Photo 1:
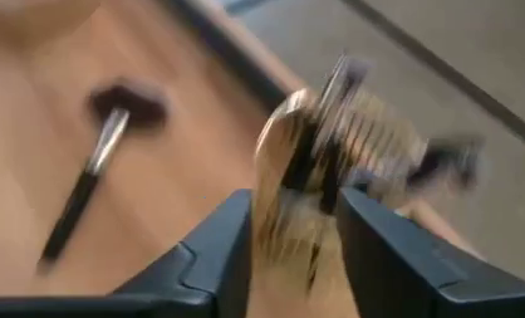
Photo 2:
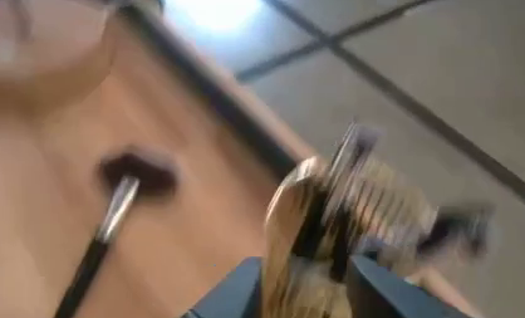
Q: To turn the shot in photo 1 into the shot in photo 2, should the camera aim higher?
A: Yes.
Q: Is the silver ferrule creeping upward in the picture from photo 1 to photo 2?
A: No.
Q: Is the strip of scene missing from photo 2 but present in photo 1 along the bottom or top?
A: Bottom.
